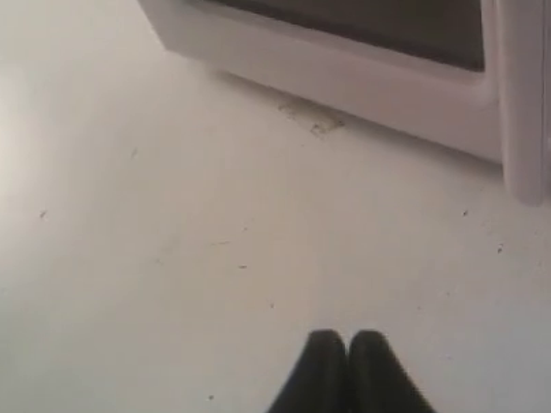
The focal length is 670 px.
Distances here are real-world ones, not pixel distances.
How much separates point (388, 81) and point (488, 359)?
0.169 metres

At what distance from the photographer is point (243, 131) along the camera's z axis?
0.481 m

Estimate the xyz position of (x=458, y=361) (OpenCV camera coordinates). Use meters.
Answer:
(0.092, 0.078, 0.332)

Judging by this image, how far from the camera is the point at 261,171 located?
45.3cm

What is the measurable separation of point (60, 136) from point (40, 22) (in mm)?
174

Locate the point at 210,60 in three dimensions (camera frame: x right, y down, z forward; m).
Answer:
(-0.048, -0.110, 0.512)

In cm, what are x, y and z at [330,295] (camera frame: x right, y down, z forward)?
(3.1, 5.0, 37.8)

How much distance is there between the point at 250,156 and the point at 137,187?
0.082 m

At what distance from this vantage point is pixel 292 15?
0.426 metres

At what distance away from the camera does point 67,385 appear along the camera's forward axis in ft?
1.288

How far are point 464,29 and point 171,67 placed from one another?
0.285 meters

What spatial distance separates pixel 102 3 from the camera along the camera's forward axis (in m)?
0.642

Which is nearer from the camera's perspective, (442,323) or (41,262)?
(442,323)

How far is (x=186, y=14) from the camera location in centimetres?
49.5

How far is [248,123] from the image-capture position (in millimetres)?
486

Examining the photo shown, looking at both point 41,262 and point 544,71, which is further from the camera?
point 41,262

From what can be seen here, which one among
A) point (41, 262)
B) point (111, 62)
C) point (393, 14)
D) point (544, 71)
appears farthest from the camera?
point (111, 62)

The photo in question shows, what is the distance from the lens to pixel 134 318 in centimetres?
40.8

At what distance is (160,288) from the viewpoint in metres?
0.416

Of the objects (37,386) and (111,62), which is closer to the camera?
(37,386)

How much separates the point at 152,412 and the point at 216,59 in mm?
261

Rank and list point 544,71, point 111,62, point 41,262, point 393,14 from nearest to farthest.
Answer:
point 544,71, point 393,14, point 41,262, point 111,62

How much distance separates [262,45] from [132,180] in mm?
131
